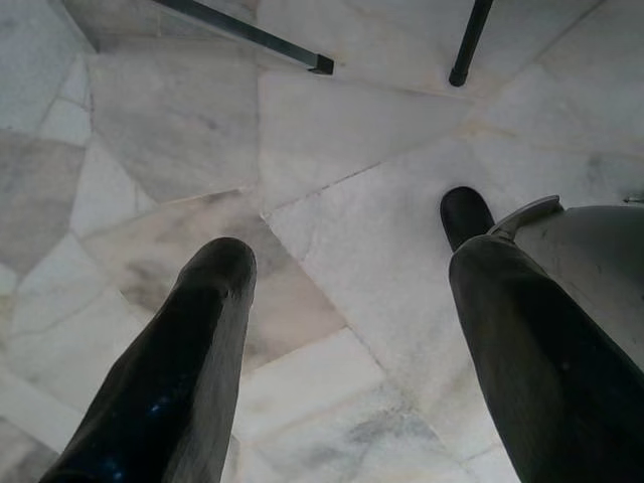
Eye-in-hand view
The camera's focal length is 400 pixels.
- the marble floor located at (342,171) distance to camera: 0.60m
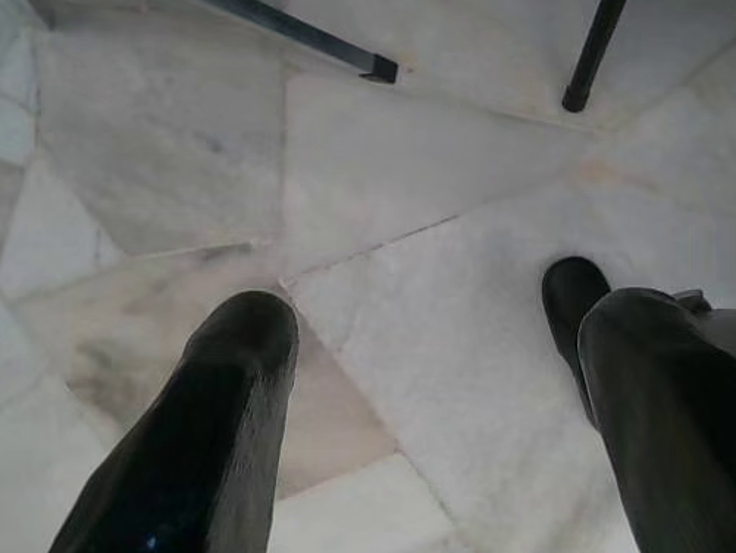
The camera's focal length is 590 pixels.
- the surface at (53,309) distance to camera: 0.68m
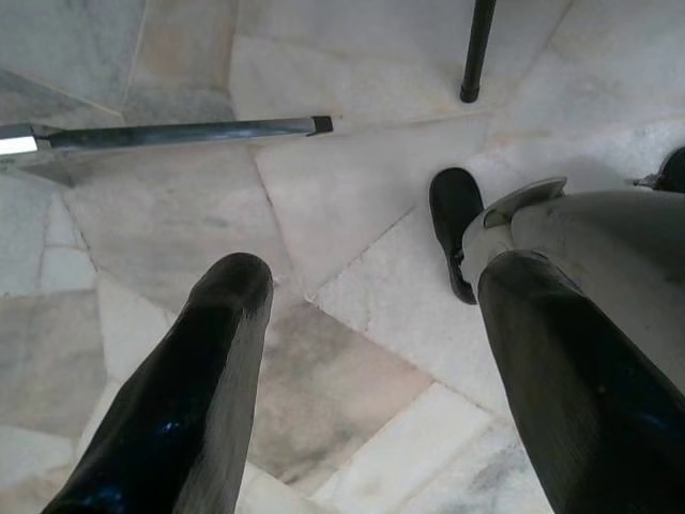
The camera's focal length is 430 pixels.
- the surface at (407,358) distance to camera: 0.61m
